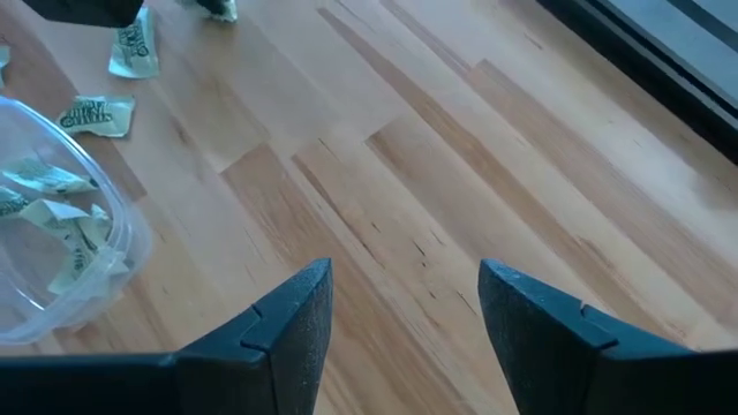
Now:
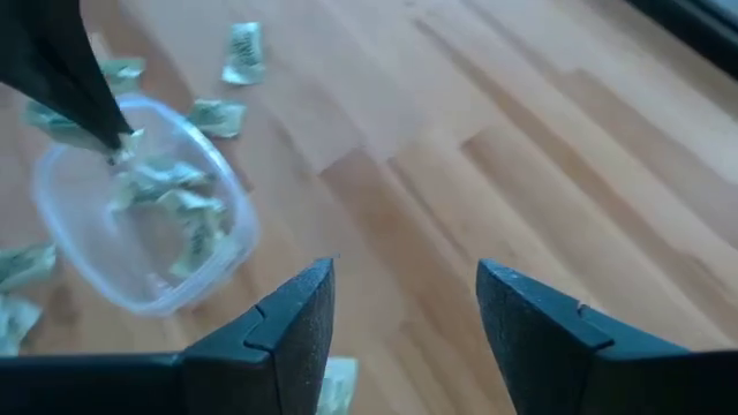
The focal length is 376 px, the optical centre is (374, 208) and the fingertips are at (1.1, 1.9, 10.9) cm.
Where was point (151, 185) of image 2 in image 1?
[18, 194]
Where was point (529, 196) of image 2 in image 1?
[437, 190]
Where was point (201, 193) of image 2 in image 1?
[80, 201]
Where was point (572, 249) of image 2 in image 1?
[479, 242]
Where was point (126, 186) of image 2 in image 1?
out of view
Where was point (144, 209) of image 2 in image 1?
[11, 222]
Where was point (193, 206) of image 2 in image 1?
[65, 217]
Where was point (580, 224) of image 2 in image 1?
[486, 216]
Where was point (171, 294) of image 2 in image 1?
[43, 314]
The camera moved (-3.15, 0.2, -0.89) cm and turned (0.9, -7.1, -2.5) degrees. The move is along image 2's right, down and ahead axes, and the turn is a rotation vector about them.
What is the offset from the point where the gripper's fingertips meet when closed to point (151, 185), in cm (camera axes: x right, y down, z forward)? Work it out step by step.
Match in image 1: (18, 194)
Lens distortion: small
Without the rotation = (18, 194) rotated by (-0.9, 7.1, 2.5) degrees = (98, 188)
Parallax in x = 98 - 151 = -53 px
Pixels from centre = 98 - 374 = -276 px
Depth = (focal length * move right - pixels from centre * move ahead) / parallax = (376 * (-3.15) - (-276) * (-0.89)) / (-53) = (-1184.4 - 245.64) / (-53) = -1430.04 / (-53) = 27.0 cm
Right of the camera ~ -16.2 cm
Down from the camera ~ -1.7 cm
From the fingertips = (right, down, depth) - fingertips = (-16.2, -1.7, 27.0) - (1.1, 1.9, 10.9) = (-17.3, -3.6, 16.1) cm
If I closed now, would that point be between the fingertips? no
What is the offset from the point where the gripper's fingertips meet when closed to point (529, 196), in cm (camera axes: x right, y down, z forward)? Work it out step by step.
Match in image 1: (437, 190)
Lens distortion: small
Without the rotation = (437, 190) rotated by (-0.9, 7.1, 2.5) degrees = (487, 199)
Parallax in x = 487 - 529 = -42 px
Pixels from centre = 487 - 374 = 113 px
Depth = (focal length * move right - pixels from centre * move ahead) / parallax = (376 * (-3.15) - 113 * (-0.89)) / (-42) = (-1184.4 - (-100.57)) / (-42) = -1083.83 / (-42) = 25.8 cm
Right of the camera = (x - centre x) * depth / focal length = (529 - 374) * 25.8 / 376 = 10.6 cm
Down from the camera = (y - centre y) * depth / focal length = (196 - 208) * 25.8 / 376 = -0.8 cm
From the fingertips = (right, down, depth) - fingertips = (10.6, -0.8, 25.8) - (1.1, 1.9, 10.9) = (9.5, -2.7, 14.9) cm
If I closed now, would that point be between the fingertips? no
